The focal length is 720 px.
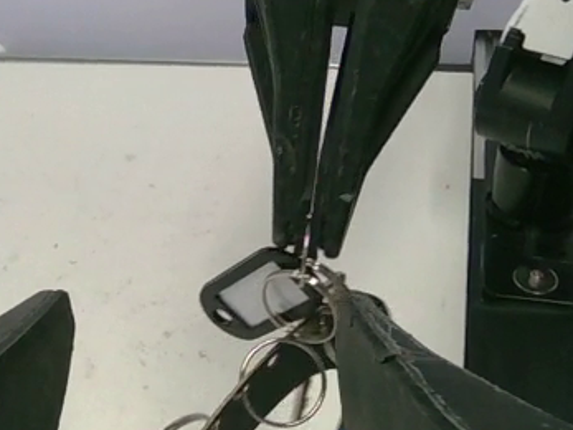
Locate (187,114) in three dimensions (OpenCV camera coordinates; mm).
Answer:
(-106, -105, 751)

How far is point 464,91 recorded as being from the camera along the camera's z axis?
0.746m

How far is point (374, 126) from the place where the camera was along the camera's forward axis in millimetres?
170

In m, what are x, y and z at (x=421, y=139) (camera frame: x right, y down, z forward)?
(0.126, -0.070, 0.687)

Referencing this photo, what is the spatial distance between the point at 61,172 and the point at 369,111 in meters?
0.571

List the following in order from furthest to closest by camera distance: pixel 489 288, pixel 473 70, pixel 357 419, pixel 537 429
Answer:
pixel 473 70 → pixel 489 288 → pixel 357 419 → pixel 537 429

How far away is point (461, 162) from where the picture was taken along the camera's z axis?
657mm

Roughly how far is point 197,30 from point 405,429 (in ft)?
2.758

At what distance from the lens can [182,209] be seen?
0.630 metres

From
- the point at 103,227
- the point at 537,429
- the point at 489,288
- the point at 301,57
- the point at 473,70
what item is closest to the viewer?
the point at 537,429

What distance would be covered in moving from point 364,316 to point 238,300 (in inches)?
2.59

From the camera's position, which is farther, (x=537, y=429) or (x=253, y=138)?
(x=253, y=138)

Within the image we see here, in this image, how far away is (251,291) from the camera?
18.6 cm

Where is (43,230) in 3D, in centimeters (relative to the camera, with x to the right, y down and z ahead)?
(-21.7, 1.4, 62.2)

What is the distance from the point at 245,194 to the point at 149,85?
0.790ft

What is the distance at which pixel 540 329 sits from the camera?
500 mm

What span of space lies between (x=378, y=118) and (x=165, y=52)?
783mm

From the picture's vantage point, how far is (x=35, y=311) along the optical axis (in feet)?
0.408

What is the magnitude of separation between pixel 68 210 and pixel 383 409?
1.900ft

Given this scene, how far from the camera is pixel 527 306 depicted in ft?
1.698

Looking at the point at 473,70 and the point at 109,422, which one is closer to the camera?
the point at 109,422

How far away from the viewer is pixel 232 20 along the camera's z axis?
863 millimetres
